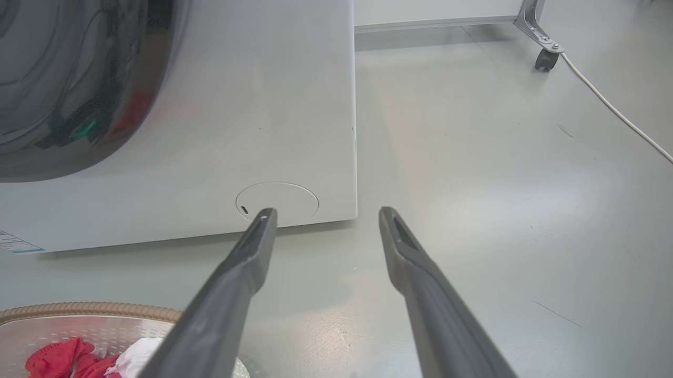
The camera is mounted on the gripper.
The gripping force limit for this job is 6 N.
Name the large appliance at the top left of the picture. a washing machine
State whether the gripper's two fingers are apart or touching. The gripper's two fingers are apart.
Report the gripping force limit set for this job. 6 N
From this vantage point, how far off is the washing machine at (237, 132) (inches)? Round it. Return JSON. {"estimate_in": 10}
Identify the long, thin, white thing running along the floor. a cable
